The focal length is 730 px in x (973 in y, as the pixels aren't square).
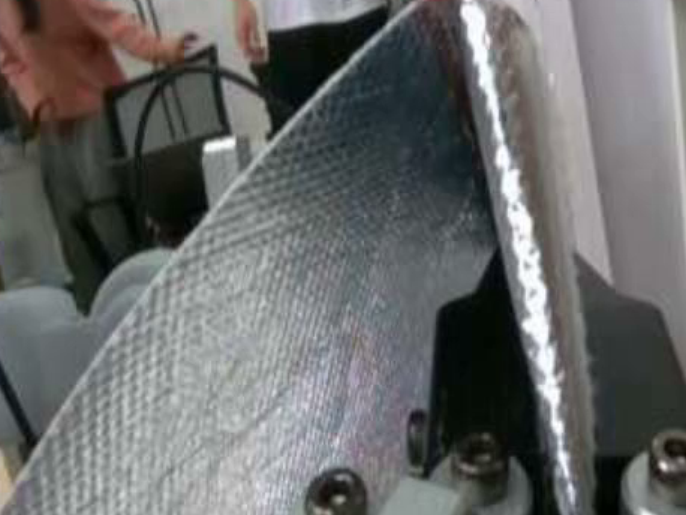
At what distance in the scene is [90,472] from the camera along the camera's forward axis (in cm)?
16.2

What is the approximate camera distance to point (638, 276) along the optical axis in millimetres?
1354

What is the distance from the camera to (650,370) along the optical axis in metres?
0.112

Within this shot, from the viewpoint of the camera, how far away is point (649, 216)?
1.326 metres

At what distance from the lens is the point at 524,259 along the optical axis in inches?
4.29

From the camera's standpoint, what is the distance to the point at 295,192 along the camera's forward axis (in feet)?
0.532

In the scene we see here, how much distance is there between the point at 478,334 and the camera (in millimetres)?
120

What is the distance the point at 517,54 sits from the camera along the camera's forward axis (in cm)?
12.2

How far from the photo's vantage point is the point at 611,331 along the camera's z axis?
12.1 cm
